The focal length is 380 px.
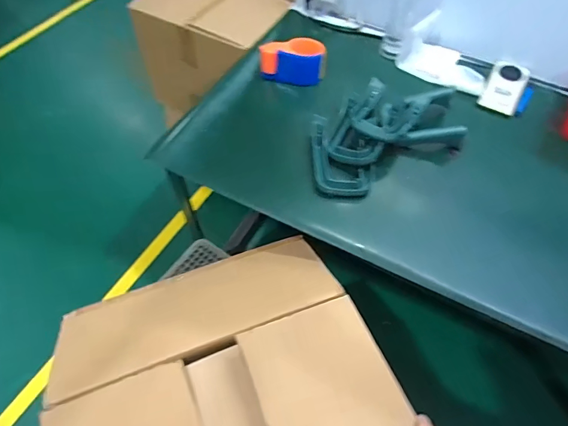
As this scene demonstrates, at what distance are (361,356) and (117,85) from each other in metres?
1.95

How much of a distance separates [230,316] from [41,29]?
79.59 inches

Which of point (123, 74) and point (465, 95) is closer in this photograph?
point (465, 95)

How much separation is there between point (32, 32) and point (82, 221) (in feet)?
3.29

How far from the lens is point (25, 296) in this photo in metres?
1.73

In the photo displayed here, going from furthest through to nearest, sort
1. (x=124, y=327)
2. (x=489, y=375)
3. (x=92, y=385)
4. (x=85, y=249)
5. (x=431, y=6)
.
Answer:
(x=85, y=249) → (x=489, y=375) → (x=431, y=6) → (x=124, y=327) → (x=92, y=385)

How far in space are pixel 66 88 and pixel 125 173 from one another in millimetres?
490

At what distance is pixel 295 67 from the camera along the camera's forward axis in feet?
2.83

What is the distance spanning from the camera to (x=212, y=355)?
59.8cm

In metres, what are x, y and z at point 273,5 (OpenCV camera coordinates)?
(-0.030, -0.576, 1.064)

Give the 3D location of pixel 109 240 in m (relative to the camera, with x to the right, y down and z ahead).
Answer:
(-0.890, 0.139, 1.963)

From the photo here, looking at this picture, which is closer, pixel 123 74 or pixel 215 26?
pixel 215 26

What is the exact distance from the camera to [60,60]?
1.91 meters

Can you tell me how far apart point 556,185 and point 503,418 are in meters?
0.86

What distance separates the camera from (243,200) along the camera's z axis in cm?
78.4

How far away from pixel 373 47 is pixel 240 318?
714 millimetres

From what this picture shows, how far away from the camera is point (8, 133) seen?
1.81m

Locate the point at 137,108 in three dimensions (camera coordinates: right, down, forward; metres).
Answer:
(-0.790, -0.564, 2.076)

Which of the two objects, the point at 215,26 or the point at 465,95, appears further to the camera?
the point at 215,26

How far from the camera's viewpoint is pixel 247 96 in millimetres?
867

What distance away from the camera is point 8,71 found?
191.6cm

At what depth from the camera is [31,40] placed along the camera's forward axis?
196.7cm

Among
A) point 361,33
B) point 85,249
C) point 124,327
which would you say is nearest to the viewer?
point 124,327
